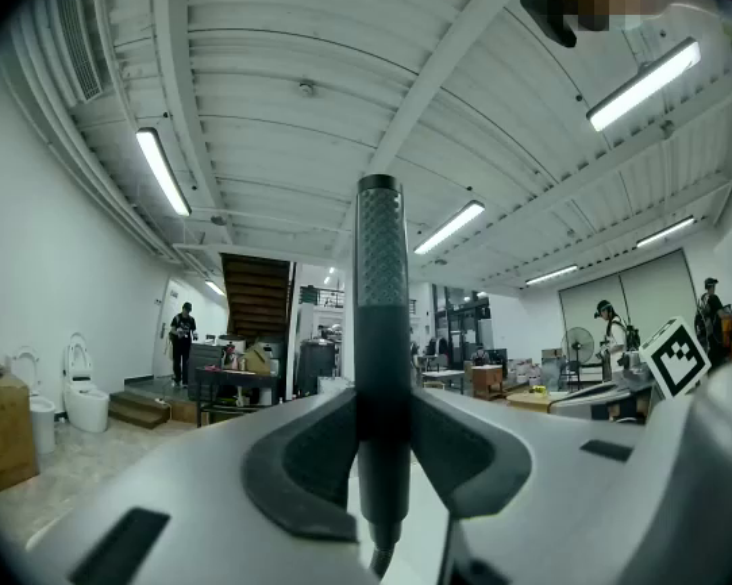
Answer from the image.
closest between the spot at pixel [227, 288] and the spot at pixel [481, 189]: the spot at pixel [481, 189]
depth at the spot at pixel [554, 324]: 13.8 feet
closest to lens, the spot at pixel [445, 134] or the spot at pixel [449, 242]: the spot at pixel [445, 134]
distance from camera to the spot at pixel [343, 119]: 4.3 feet
the spot at pixel [354, 169] depth (from camera): 5.9 feet
